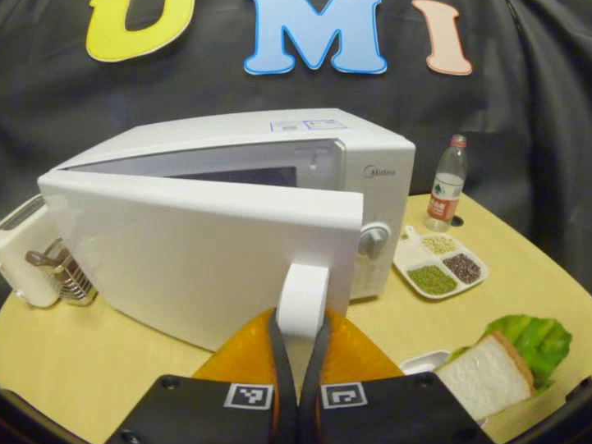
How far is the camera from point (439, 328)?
32.0 cm

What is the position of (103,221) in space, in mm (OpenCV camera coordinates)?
(-152, 3, 168)

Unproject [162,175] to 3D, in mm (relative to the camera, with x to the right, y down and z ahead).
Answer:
(-139, -53, 245)

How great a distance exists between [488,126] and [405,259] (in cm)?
60.6

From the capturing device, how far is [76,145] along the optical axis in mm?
466

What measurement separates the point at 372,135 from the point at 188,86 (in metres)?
0.47

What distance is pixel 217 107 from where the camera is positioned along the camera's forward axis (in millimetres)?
530

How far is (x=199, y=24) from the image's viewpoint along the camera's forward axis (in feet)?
1.31

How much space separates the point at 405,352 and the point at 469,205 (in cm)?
53.4

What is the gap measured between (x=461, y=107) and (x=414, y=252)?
1.750 feet

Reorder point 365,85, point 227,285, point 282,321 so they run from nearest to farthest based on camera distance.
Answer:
point 282,321, point 227,285, point 365,85

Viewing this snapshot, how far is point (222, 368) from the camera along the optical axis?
3.43 inches

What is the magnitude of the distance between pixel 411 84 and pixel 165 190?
69.3cm

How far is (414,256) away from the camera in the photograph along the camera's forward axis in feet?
1.48

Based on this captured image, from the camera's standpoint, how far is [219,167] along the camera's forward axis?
0.822 feet

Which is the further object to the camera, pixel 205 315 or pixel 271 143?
pixel 271 143

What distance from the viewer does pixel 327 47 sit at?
0.49m

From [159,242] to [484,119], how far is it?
0.90 m

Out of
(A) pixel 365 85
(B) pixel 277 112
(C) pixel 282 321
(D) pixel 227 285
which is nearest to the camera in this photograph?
(C) pixel 282 321

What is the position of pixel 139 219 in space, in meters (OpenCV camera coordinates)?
(-0.104, 0.000, 0.153)

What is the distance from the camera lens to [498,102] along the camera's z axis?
57.6cm

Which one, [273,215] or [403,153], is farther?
[403,153]
